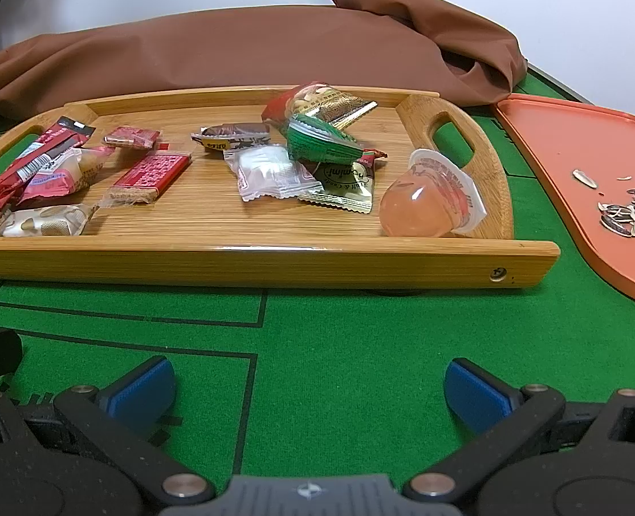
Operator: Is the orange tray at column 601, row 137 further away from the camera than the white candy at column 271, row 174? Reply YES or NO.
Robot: YES
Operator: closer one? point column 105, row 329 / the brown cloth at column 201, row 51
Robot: Point column 105, row 329
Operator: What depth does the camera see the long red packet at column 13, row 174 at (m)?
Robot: About 0.218 metres
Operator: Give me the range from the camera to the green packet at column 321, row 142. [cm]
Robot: About 21.6 centimetres
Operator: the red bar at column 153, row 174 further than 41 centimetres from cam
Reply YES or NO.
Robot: NO
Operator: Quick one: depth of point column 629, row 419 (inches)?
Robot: About 2.6 inches
